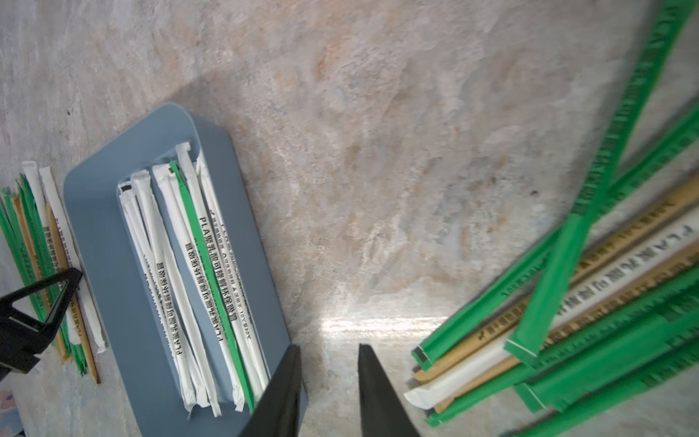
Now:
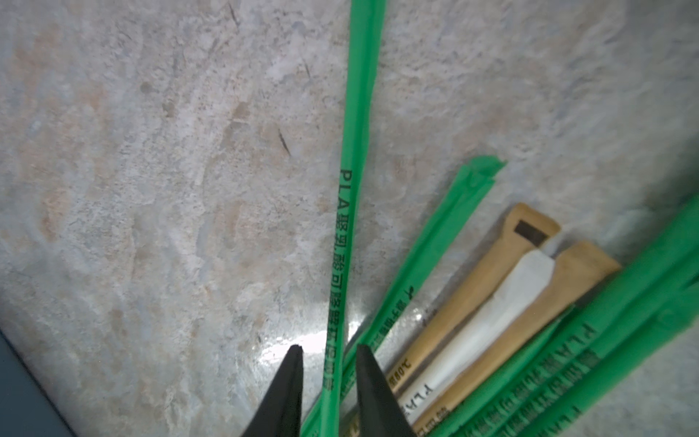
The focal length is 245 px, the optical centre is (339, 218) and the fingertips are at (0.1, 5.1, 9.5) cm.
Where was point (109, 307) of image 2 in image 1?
[349, 143]
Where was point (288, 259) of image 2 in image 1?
[555, 104]
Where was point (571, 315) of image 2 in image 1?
out of view
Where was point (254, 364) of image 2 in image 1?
[478, 205]
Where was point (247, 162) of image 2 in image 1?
[545, 12]
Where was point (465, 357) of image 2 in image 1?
out of view
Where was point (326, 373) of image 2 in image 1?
[581, 199]
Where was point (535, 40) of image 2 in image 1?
out of view
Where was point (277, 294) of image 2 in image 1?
[529, 138]
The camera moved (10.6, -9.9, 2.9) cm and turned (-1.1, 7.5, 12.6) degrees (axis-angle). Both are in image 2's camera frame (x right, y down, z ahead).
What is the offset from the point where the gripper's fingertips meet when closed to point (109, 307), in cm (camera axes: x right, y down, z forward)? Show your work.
In image 1: (349, 143)
Lens distortion: small
With the camera's turn undone = (349, 143) rotated by (1.1, -7.5, -12.6) degrees = (300, 140)
Shift in x = 300 - 109 = 191 px
Pixels from centre = 300 - 339 = -39 px
Depth = (focal length · move right - pixels from centre · move ahead) / shift = (245 · 10.6 - (-39) · 2.9) / 191 = (2597 - (-113.1)) / 191 = 2710.1 / 191 = 14.2 cm
Right of the camera ≈ -13.3 cm
Down from the camera ≈ 4.8 cm
Offset = (right, down, depth) - fingertips = (-13.3, 4.8, 14.2) - (0.1, 5.1, 9.5) = (-13.4, -0.3, 4.7) cm
Would the fingertips close on that exact spot? no
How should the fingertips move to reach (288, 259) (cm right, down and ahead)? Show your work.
In image 1: (555, 104)
Lens distortion: small
With the camera's turn undone = (555, 104) rotated by (1.1, -7.5, -12.6) degrees = (479, 71)
Shift in x = 479 - 288 = 191 px
Pixels from centre = 479 - 339 = 140 px
Depth = (focal length · move right - pixels from centre · move ahead) / shift = (245 · 10.6 - 140 · 2.9) / 191 = (2597 - 406) / 191 = 2191 / 191 = 11.5 cm
Right of the camera = (x - centre x) · depth / focal length = (288 - 339) · 11.5 / 245 = -2.4 cm
Down from the camera = (y - centre y) · depth / focal length = (259 - 218) · 11.5 / 245 = 1.9 cm
Offset = (right, down, depth) - fingertips = (-2.4, 1.9, 11.5) - (0.1, 5.1, 9.5) = (-2.5, -3.2, 2.0) cm
Would the fingertips close on that exact spot? no
